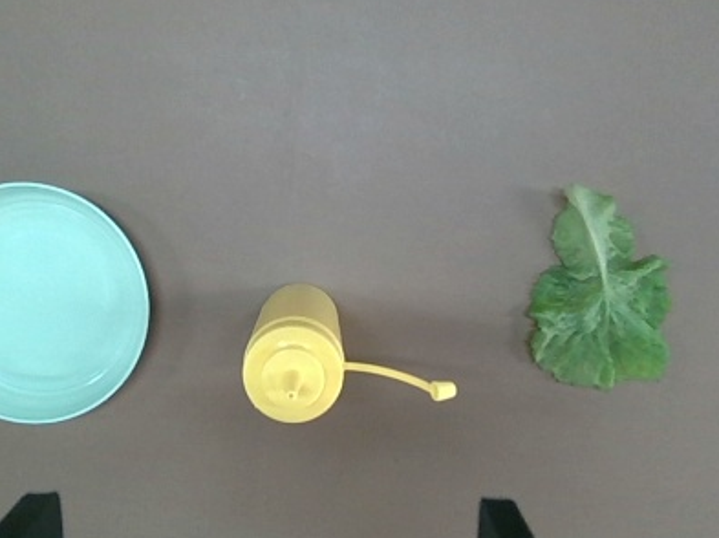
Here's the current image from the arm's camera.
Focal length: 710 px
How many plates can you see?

You can see one plate.

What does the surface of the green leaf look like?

Crinkled, with pale veins

if the hand moves 200 millimeters straight ahead, does it still fall short of the yellow squeeze bottle seen at (291, 354)

Yes.

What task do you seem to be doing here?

Handling food and tableware items

